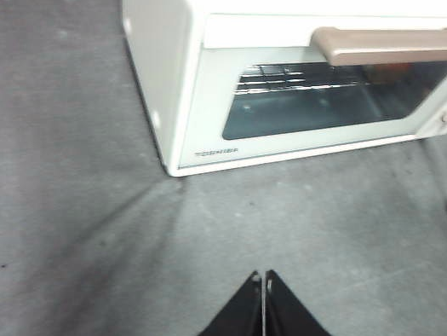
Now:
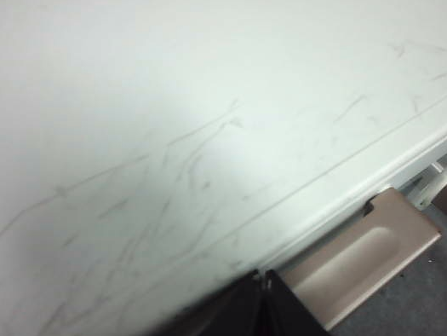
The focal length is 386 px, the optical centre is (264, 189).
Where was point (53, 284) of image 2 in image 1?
out of view
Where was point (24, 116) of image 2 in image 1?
out of view
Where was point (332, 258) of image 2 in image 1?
[426, 35]
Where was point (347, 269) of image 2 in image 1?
[432, 40]
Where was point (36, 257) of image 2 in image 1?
out of view
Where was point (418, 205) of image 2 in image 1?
[437, 120]
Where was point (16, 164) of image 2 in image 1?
out of view
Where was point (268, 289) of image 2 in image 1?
on the gripper
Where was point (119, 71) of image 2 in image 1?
out of view
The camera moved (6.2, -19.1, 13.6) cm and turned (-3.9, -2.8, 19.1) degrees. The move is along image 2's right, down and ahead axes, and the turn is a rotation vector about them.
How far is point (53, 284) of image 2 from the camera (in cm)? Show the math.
In image 1: out of view, so can't triangulate
Depth by eye ≈ 10.9 cm
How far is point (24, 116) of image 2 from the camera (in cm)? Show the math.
In image 1: out of view, so can't triangulate
Depth by eye ≈ 13.9 cm
